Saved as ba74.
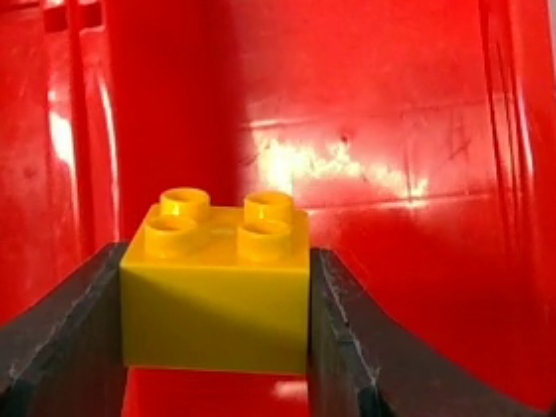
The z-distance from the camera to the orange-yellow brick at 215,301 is 12.6 cm.
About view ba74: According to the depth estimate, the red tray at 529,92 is 17.5 cm from the camera.
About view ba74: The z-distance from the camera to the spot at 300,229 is 14.1 cm.
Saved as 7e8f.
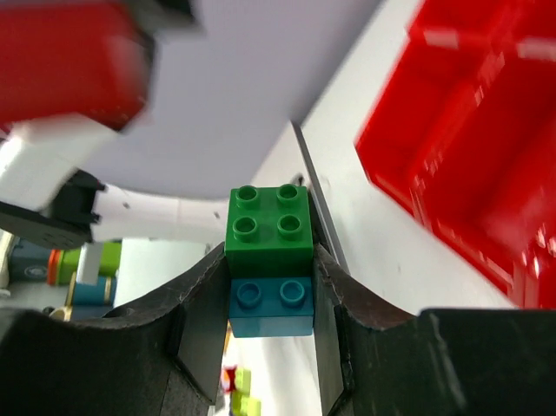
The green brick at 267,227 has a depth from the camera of 13.1 cm.
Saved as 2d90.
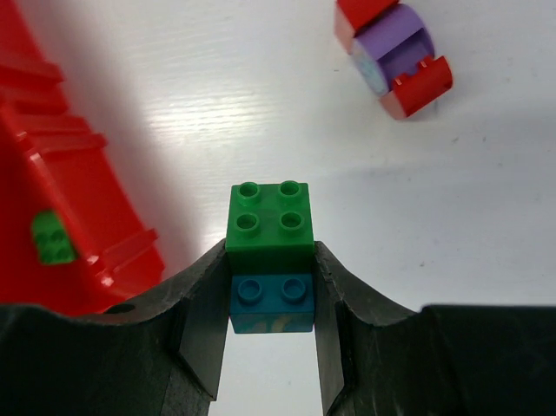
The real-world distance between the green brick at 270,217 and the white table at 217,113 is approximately 15.4 cm.
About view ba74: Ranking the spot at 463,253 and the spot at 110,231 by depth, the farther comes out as the spot at 463,253.
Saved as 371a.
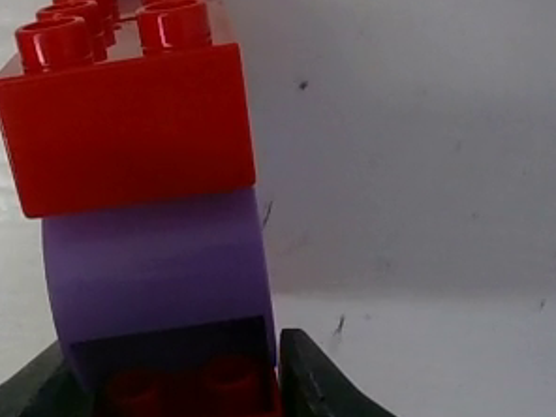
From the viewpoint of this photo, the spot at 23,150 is 9.5 cm away.
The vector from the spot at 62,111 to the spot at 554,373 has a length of 14.4 cm.
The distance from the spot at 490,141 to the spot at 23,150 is 10.3 cm.
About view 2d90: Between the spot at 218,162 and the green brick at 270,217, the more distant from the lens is the spot at 218,162.
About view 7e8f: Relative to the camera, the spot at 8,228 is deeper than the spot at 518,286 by 13.6 cm.
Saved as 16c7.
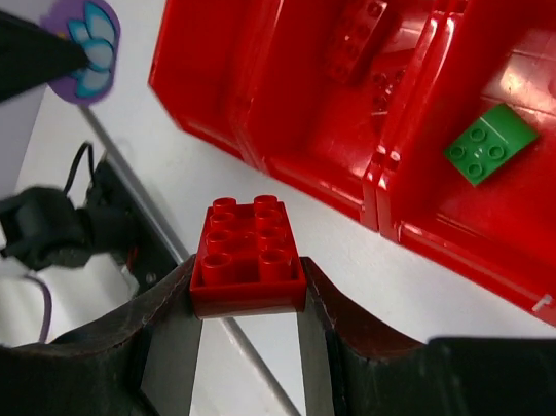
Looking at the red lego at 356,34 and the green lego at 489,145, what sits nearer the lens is the green lego.
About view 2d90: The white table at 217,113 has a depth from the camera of 26.3 cm.
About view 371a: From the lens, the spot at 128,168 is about 9.9 cm away.
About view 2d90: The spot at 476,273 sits 26.3 cm from the camera.
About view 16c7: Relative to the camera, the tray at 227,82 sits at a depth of 41.2 cm.
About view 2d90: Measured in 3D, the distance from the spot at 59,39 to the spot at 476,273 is 37.6 cm.
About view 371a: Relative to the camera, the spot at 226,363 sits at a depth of 11.5 cm.
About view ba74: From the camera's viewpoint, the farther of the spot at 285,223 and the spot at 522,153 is the spot at 522,153.
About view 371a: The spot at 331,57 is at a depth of 15.1 cm.
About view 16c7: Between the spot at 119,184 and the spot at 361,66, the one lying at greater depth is the spot at 119,184.
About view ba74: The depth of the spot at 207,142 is 26.0 cm.
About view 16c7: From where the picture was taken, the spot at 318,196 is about 31.7 cm away.
